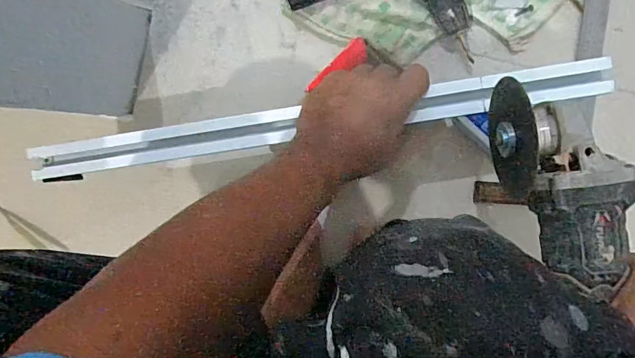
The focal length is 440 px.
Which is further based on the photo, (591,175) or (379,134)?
(379,134)

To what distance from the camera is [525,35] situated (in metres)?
0.54

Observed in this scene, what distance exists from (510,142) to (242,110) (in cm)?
33.9

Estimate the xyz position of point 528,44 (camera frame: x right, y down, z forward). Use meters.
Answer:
(0.258, -0.165, 0.540)

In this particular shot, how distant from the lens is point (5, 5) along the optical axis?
1.345ft

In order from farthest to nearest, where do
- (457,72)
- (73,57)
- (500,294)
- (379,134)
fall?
1. (457,72)
2. (73,57)
3. (379,134)
4. (500,294)

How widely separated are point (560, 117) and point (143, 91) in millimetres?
480

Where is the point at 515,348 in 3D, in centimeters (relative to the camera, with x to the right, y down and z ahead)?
(11.7, 10.0, 26.2)

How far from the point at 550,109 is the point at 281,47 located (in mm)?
328

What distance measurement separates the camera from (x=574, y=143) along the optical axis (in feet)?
1.11

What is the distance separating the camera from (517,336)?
0.864ft

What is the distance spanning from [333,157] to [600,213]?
0.690ft

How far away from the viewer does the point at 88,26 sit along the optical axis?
1.656ft

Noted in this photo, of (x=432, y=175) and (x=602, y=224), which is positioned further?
(x=432, y=175)

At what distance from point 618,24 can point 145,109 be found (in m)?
0.59

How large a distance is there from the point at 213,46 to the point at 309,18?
130 mm

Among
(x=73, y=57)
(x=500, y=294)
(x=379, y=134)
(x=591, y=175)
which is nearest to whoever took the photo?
(x=500, y=294)

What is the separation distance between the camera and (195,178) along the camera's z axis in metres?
0.59

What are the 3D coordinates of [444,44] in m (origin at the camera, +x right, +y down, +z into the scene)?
(0.156, -0.166, 0.545)

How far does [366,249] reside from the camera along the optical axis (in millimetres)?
265

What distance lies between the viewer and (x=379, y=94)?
0.40 metres

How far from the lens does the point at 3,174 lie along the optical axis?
0.62 meters

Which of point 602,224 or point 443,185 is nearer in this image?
point 602,224
